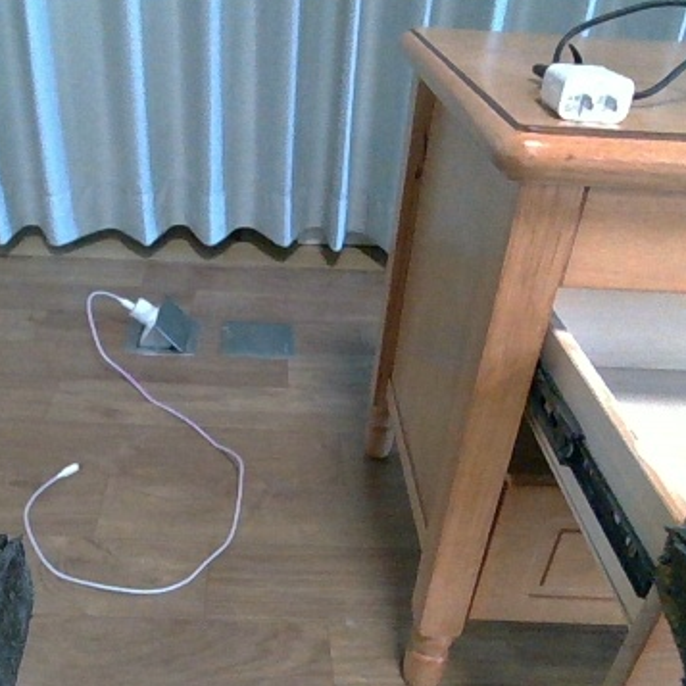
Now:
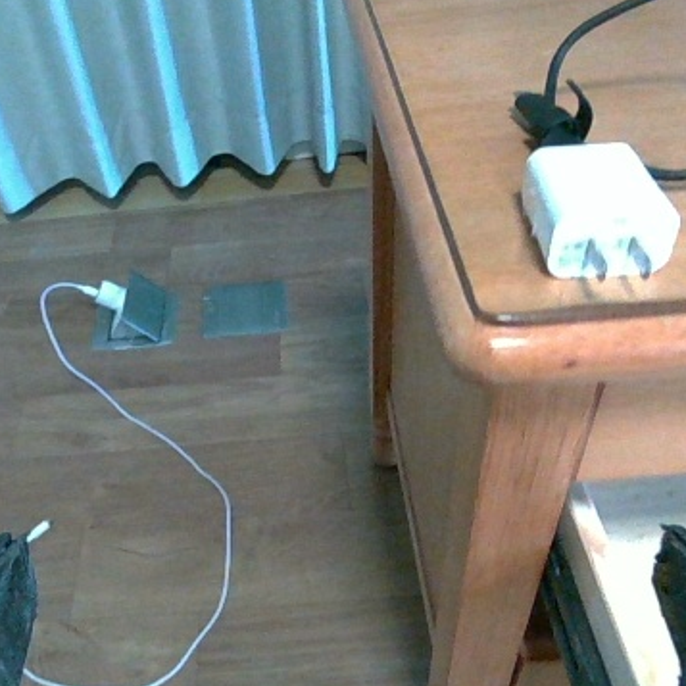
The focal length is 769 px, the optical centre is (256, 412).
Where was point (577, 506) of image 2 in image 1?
[557, 328]
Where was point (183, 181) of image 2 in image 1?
[211, 241]
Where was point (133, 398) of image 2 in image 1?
[157, 389]
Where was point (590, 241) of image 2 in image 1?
[584, 95]
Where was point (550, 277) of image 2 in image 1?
[558, 118]
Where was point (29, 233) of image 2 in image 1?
[69, 265]
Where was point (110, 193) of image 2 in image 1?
[147, 241]
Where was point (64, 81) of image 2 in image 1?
[127, 140]
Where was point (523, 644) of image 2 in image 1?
[509, 471]
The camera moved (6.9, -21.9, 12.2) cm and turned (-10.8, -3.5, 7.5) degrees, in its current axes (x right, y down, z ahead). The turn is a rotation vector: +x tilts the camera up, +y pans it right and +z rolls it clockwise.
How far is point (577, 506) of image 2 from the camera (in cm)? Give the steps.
Match in image 1: (557, 328)
Lens distortion: small
Corrected for the turn = (557, 328) rotated by (10.8, 3.5, -7.5) degrees = (603, 127)
Parallax in y = 127 - 506 = -379 px
Pixels from centre = 127 - 412 = -285 px
Depth = (focal length · move down - pixels from centre · move ahead) / parallax = (769 · (-21.9) - (-285) · 12.2) / (-379) = (-16841.1 - (-3477)) / (-379) = -13364.1 / (-379) = 35.3 cm
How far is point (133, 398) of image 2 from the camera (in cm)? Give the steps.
Match in image 1: (157, 389)
Lens distortion: small
Corrected for the turn = (157, 389) rotated by (10.8, 3.5, -7.5) degrees = (191, 253)
Parallax in y = 253 - 398 = -145 px
Pixels from centre = 253 - 412 = -159 px
Depth = (focal length · move down - pixels from centre · move ahead) / parallax = (769 · (-21.9) - (-159) · 12.2) / (-145) = (-16841.1 - (-1939.8)) / (-145) = -14901.3 / (-145) = 102.8 cm
